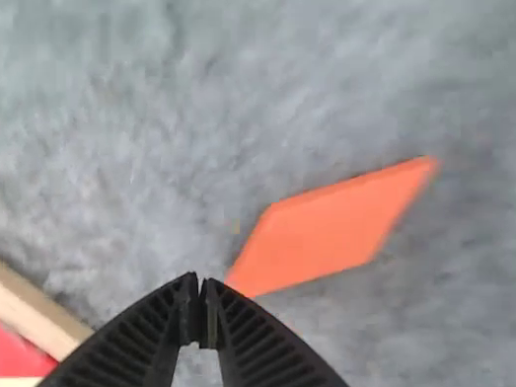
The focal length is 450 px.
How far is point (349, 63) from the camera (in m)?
0.131
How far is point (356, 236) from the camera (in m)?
0.143
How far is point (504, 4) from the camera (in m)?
0.129
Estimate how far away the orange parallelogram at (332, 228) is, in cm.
15.2
